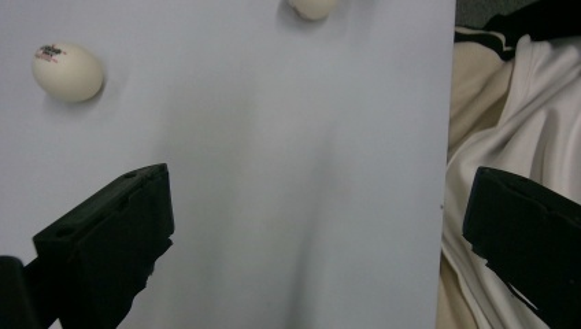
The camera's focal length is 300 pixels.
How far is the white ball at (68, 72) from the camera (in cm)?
19.8
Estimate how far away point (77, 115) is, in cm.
22.1
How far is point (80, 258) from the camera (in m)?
0.055
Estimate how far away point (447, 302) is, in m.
0.243
